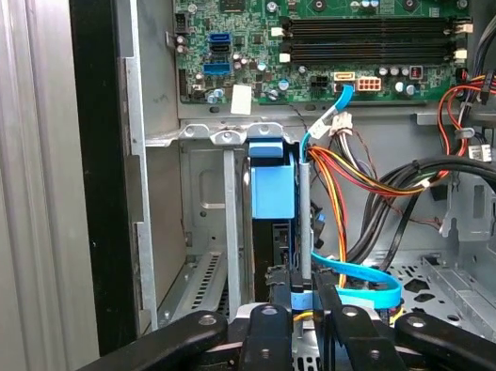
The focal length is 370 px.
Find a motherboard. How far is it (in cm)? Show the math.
Position in the image: (296, 9)
Opposite edges: (176, 12), (468, 12)
Size in the image = 468 - 176 = 292 px
Actual size ≈ 24.3 cm
Depth = focal length · actual size / size in the image = 370 · 24.3 / 292 = 30.8 cm
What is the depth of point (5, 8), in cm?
32.6
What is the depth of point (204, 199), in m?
0.344
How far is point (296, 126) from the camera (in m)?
0.328
